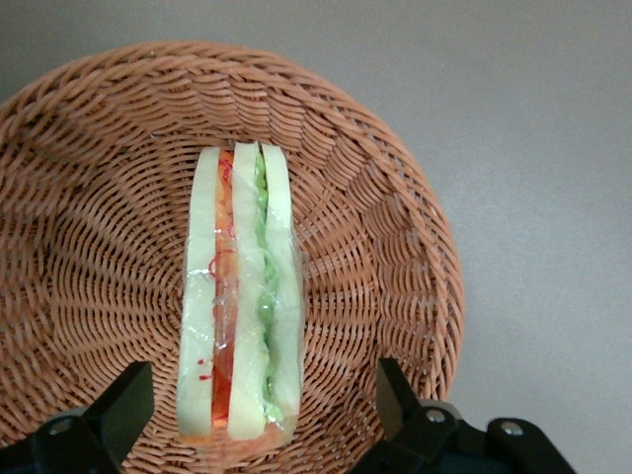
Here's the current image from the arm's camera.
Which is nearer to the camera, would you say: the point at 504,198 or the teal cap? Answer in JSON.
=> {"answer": null}
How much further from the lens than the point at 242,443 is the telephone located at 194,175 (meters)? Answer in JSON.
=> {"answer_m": null}
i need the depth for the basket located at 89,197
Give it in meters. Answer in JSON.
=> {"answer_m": 0.237}
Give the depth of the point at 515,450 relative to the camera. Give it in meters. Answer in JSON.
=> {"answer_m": 0.095}
